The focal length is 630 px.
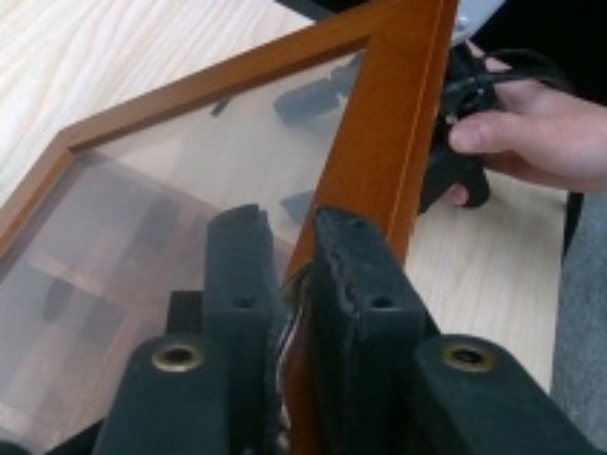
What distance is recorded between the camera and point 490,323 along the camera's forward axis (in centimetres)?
41.1

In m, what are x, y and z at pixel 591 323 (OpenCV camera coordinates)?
(0.645, 0.218, 1.503)

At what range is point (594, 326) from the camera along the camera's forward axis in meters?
1.50

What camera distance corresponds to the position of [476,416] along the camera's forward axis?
6.6 centimetres

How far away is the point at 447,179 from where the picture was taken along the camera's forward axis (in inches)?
14.49

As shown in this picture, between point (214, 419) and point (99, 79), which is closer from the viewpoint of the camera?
point (214, 419)

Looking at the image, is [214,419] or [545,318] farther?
[545,318]

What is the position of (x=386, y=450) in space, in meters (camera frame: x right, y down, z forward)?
(0.010, 0.029, 0.082)

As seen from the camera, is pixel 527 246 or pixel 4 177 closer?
pixel 4 177

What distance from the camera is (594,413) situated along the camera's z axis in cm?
135.6

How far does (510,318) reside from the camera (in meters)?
0.42

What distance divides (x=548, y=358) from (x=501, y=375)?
373 mm

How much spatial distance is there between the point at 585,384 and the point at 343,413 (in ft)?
4.82

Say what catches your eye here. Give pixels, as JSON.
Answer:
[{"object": "glass lid", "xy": [93, 231]}]

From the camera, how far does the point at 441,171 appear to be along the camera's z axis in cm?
36.1

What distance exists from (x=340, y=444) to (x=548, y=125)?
31.5 centimetres

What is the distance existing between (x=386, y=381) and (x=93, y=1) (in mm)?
432

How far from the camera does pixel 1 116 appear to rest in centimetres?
35.3
